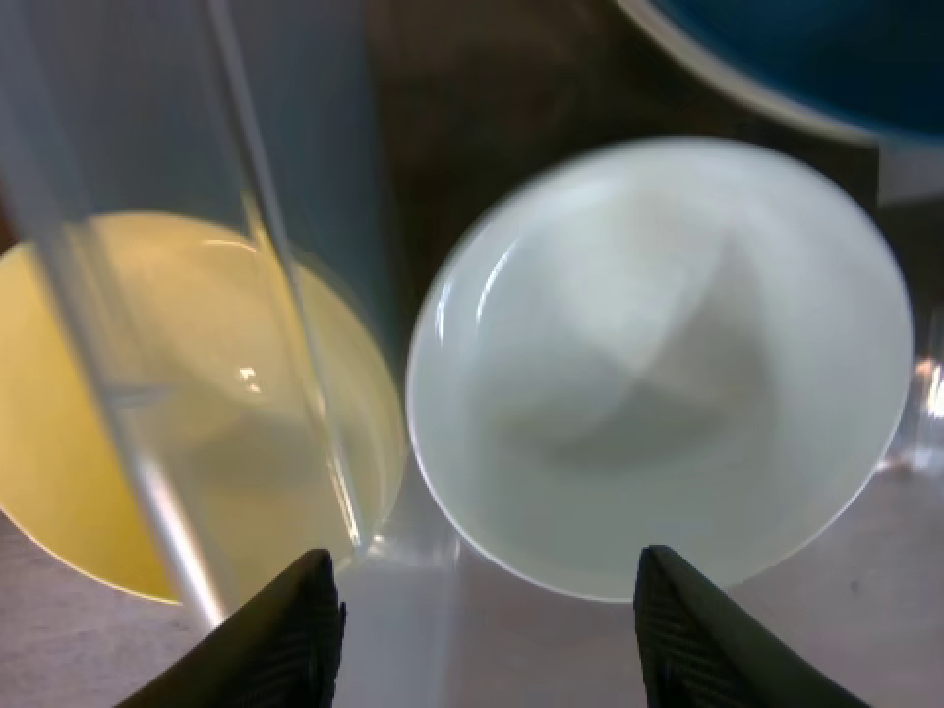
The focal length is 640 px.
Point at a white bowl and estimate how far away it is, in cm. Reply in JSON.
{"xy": [659, 356], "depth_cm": 20.5}
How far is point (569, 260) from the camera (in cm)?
19.3
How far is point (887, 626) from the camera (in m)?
0.264
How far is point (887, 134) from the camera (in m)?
0.118
